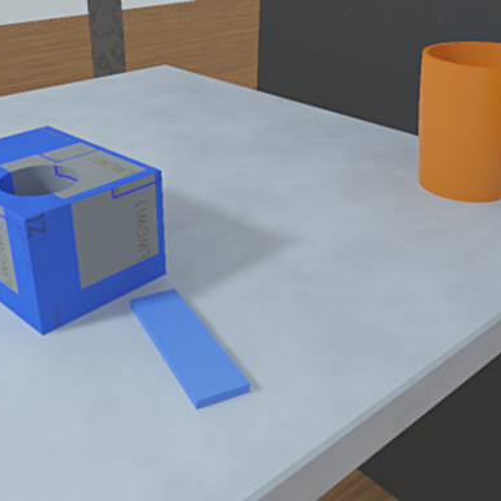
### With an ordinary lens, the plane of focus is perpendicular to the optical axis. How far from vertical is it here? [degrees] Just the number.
29

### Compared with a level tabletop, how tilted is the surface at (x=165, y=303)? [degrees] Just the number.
0

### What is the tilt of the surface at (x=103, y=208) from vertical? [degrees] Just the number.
0

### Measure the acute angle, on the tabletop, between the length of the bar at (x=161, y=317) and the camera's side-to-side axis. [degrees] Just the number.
61

